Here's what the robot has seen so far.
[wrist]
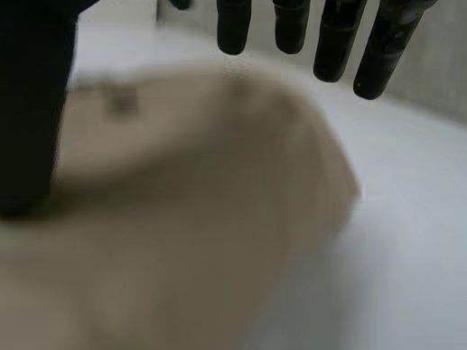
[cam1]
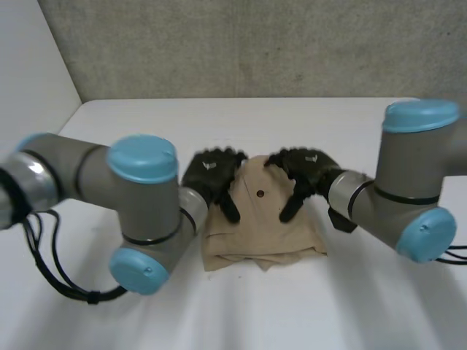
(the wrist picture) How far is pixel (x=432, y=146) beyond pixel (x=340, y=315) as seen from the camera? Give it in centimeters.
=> 21cm
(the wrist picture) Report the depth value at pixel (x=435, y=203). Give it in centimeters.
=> 39cm
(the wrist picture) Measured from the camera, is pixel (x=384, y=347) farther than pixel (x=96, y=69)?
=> no
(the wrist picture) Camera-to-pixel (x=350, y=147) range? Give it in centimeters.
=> 47cm
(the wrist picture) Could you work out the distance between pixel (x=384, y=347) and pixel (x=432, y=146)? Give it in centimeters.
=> 33cm
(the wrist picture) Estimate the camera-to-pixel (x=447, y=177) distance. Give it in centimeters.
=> 43cm
